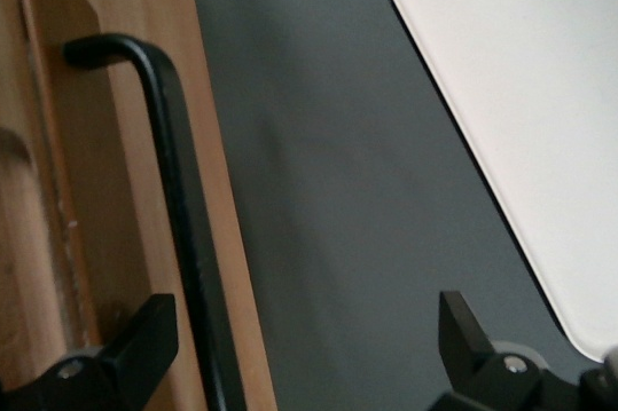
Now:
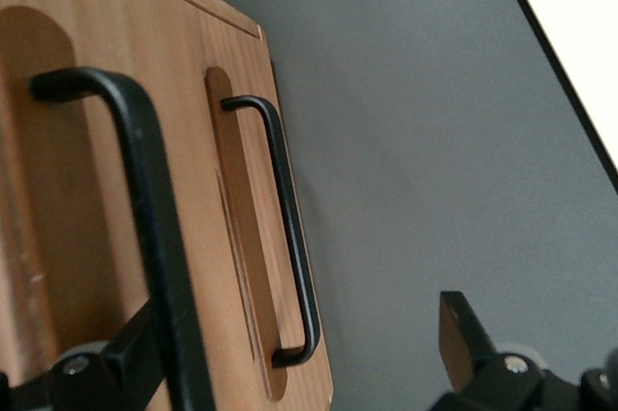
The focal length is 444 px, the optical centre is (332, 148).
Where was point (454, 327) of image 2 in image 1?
on the gripper
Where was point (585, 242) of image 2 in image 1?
[463, 246]
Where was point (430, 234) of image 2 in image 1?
[323, 239]
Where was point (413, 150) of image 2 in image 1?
[306, 161]
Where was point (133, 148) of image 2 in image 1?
moved
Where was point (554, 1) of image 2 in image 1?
[429, 21]
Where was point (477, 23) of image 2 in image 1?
[361, 42]
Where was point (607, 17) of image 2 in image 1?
[476, 36]
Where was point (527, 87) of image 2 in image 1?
[408, 101]
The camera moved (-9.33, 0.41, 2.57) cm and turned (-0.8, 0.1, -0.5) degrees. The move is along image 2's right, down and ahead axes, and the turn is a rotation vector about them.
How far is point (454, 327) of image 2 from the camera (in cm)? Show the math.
Match in image 1: it moves with the camera, so can't triangulate
Estimated depth ≈ 11.8 cm
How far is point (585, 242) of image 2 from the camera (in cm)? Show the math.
Match in image 1: (463, 246)
Lens distortion: small
Corrected for the turn = (463, 246) rotated by (0.8, -0.1, 0.5) degrees = (461, 241)
Shift in x = 461 − 585 = -124 px
Pixels from centre = 461 − 332 = 129 px
Depth = (focal length × move right − pixels from centre × move ahead) ÷ shift = (444 × (-9.33) − 129 × 2.57) ÷ (-124) = (-4142.52 − 331.53) ÷ (-124) = -4474.05 ÷ (-124) = 36.1 cm
